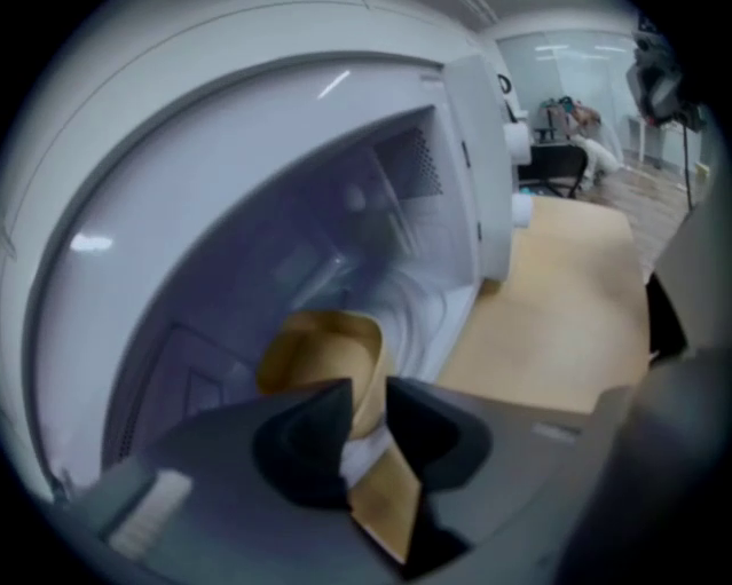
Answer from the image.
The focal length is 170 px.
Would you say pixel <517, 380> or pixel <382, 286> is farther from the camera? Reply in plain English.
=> Pixel <382, 286> is deeper.
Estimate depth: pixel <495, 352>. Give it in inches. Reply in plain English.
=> Roughly 6.3 in.
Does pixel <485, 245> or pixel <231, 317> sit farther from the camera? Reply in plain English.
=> Pixel <231, 317> is the more distant one.
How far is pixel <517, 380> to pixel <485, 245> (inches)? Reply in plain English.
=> Around 5.9 in.
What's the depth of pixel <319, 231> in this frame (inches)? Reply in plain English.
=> The depth is 12.2 in.
